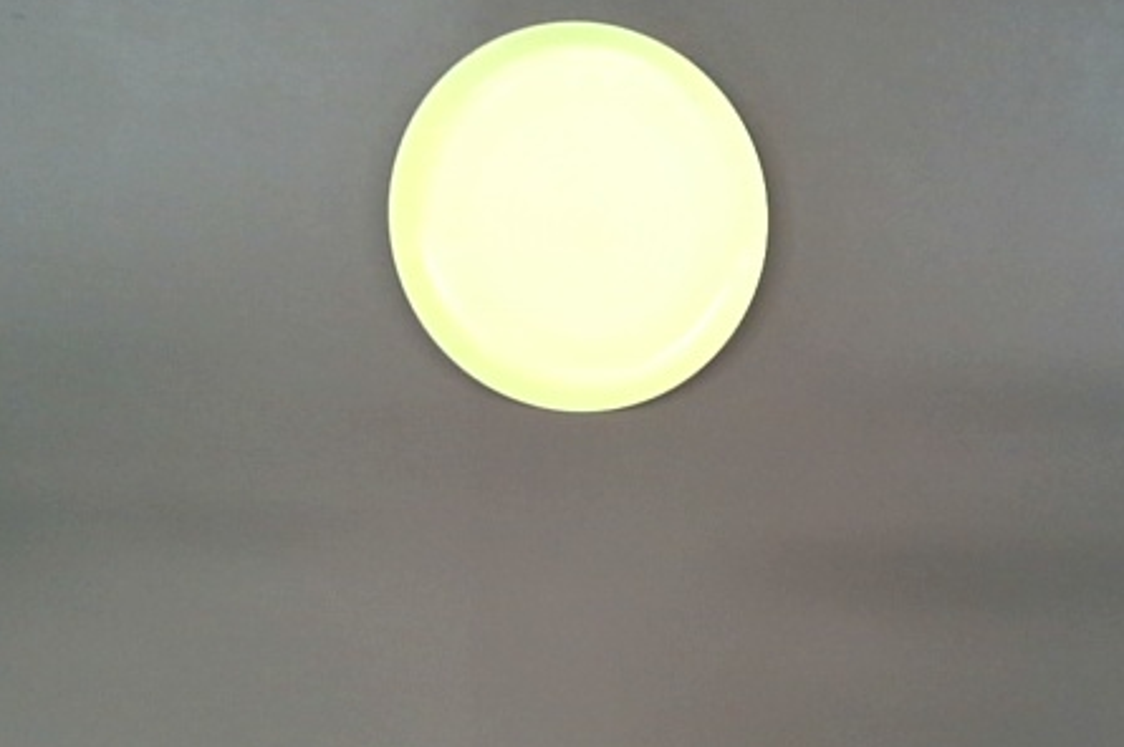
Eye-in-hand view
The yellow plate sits 19.0 inches from the camera.
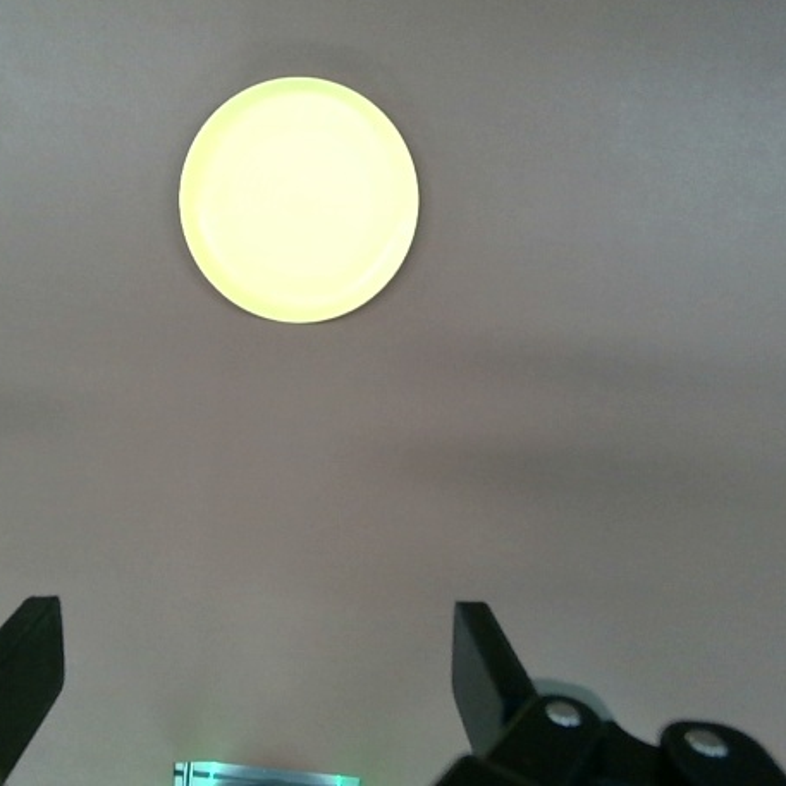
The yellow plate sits 20.6 inches from the camera.
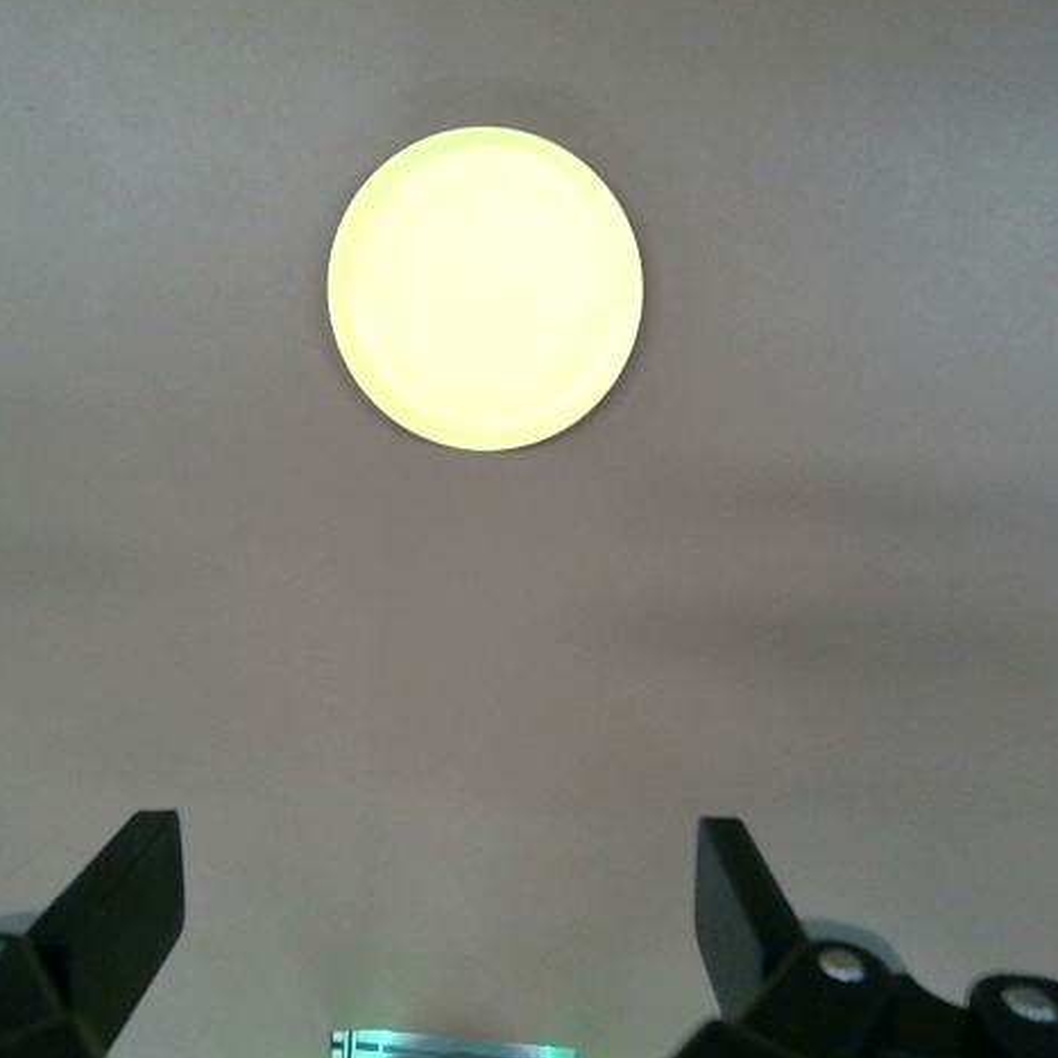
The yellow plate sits 20.4 inches from the camera.
